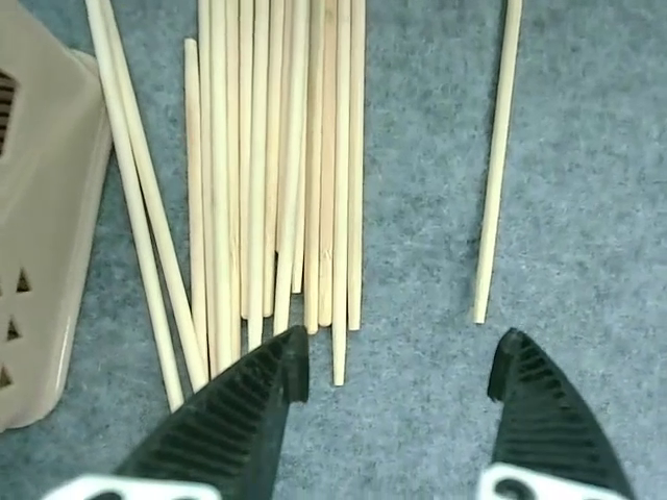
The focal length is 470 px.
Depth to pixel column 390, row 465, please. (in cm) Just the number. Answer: 19.6
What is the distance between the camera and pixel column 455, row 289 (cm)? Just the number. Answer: 19.7
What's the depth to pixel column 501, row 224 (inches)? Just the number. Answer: 7.8
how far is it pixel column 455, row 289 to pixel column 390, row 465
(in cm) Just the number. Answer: 7.8
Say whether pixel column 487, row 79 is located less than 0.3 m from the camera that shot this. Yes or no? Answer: yes
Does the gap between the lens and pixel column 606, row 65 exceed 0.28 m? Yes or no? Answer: no
